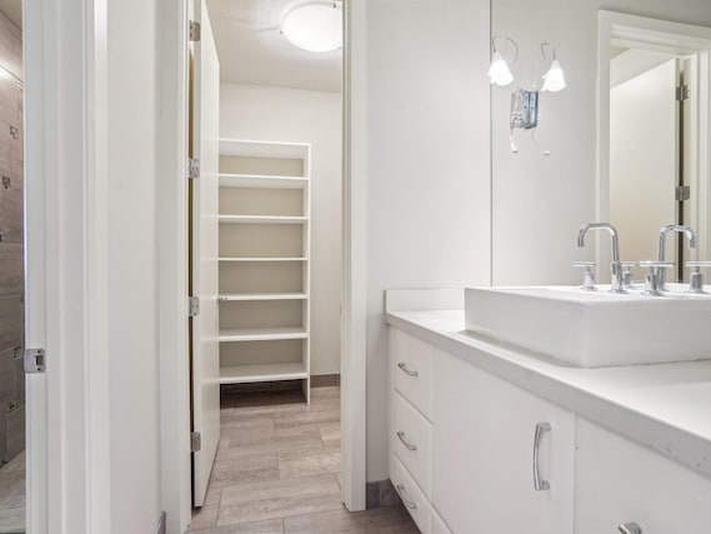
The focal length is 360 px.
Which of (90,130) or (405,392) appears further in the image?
(405,392)

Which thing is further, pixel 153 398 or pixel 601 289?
pixel 153 398

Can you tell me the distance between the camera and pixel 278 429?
2.27 m

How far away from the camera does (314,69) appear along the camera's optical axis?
8.80ft

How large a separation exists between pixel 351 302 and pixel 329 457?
1000 millimetres

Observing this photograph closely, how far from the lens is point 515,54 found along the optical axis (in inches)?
58.8

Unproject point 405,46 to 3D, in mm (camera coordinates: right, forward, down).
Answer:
(213, 1575, -951)

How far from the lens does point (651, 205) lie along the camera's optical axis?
0.92 meters

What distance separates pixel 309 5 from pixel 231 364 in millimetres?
2499

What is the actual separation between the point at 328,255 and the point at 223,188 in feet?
3.33

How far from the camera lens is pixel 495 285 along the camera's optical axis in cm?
157

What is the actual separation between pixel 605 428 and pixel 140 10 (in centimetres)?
156

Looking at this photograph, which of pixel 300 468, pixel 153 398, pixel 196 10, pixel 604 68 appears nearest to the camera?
pixel 604 68

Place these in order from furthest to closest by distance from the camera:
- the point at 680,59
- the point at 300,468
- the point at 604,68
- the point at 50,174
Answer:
the point at 300,468 > the point at 604,68 > the point at 680,59 > the point at 50,174

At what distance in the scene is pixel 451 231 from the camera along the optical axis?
5.33 feet

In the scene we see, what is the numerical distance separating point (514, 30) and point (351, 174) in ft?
2.84

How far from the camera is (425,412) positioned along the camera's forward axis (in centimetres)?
121

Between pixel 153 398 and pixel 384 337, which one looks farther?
pixel 384 337

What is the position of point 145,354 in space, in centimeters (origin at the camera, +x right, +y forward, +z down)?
(-70, 117, 29)

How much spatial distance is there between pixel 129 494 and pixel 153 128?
3.86 ft

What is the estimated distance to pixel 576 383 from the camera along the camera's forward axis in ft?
2.08

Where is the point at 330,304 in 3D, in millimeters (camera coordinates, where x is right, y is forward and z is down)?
(-218, 3075, 319)

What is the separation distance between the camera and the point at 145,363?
3.83 feet
